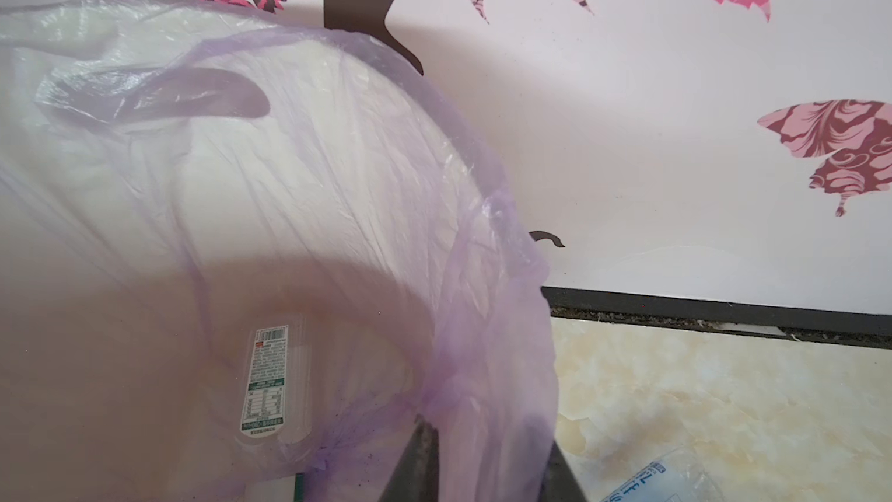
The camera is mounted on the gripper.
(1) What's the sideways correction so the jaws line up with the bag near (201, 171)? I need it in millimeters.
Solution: 147 left
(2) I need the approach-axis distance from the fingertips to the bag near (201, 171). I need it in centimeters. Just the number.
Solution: 13.9
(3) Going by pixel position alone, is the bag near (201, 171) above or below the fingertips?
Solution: above
